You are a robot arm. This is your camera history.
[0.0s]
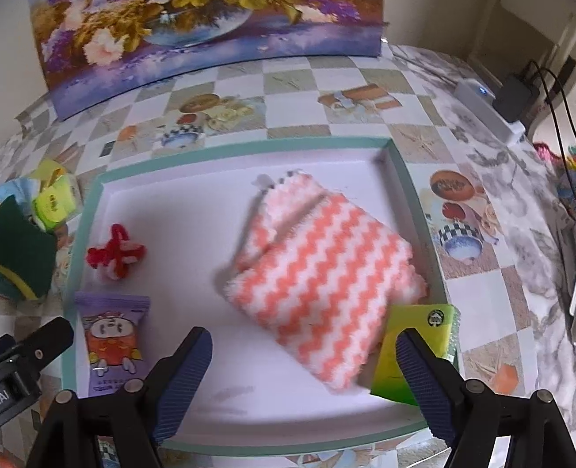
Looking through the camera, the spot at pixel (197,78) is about 13.4 inches away.
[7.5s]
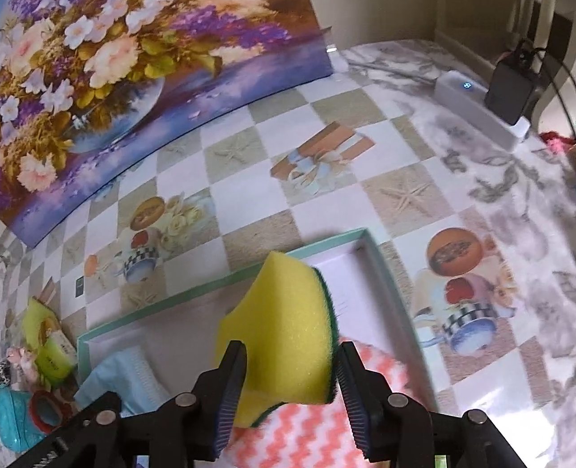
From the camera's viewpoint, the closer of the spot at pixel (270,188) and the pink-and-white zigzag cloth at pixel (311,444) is the pink-and-white zigzag cloth at pixel (311,444).
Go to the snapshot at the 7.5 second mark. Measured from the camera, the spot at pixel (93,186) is 13.0 inches away.
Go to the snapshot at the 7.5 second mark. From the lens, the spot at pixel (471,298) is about 6.7 inches away.
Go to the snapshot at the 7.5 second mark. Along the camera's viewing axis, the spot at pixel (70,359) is 8.2 inches out.
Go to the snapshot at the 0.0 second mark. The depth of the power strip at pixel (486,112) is 10.7 inches.
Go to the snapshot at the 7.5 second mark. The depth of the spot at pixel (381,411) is 2.6 inches.
